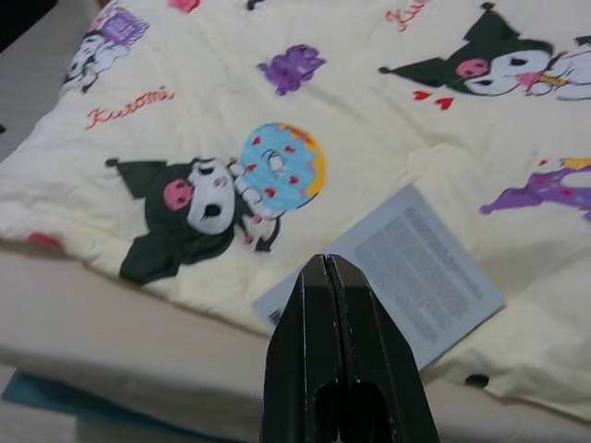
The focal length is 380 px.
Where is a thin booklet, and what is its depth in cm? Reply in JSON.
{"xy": [428, 281], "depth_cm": 35.7}
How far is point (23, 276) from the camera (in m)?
0.489
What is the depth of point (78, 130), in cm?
55.9
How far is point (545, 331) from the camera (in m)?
0.333
